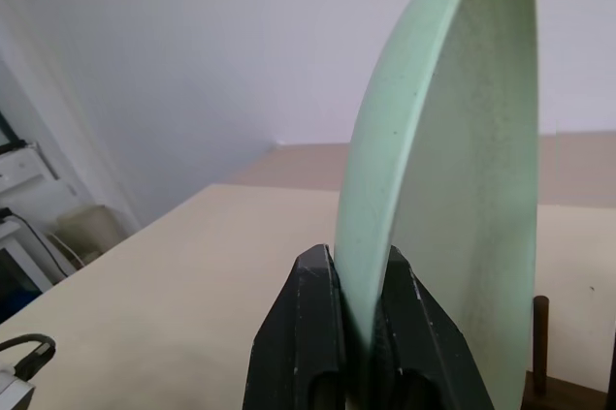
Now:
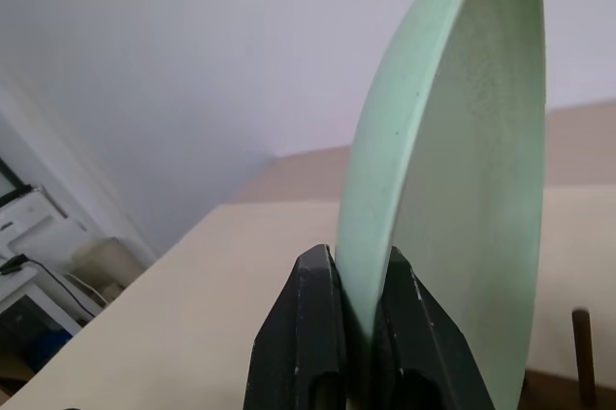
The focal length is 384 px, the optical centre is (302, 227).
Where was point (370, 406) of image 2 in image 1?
on the gripper
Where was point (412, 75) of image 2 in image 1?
on the gripper
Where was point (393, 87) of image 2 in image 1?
on the gripper
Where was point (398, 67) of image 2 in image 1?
on the gripper
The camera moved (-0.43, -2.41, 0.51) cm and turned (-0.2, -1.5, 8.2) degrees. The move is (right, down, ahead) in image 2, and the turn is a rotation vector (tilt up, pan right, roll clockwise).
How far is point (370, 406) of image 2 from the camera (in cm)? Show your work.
In image 1: it moves with the camera, so can't triangulate
Depth by eye ≈ 6.7 cm
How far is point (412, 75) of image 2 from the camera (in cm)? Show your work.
In image 1: it moves with the camera, so can't triangulate
Depth by eye ≈ 6.5 cm
